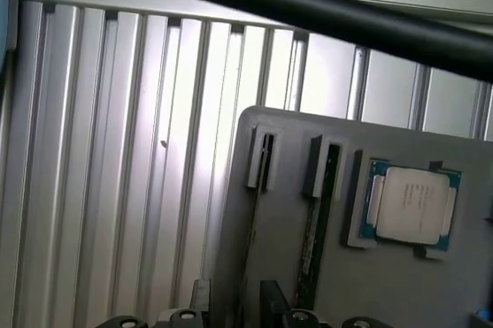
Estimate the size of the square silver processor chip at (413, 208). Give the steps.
Physical size ≈ 4.2 cm
Endpoints: (407, 241), (421, 170)
Apparent size = √((421 - 407)² + (241 - 170)²) = 72 px
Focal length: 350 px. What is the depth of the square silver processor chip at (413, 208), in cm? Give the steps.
Distance from the camera = focal length · physical size / apparent size = 350 · 4.2 / 72 = 20.4 cm
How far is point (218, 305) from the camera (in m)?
0.218
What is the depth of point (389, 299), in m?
0.216
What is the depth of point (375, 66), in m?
0.218
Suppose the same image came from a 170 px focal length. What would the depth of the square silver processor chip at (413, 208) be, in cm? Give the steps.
Distance from the camera = focal length · physical size / apparent size = 170 · 4.2 / 72 = 9.9 cm
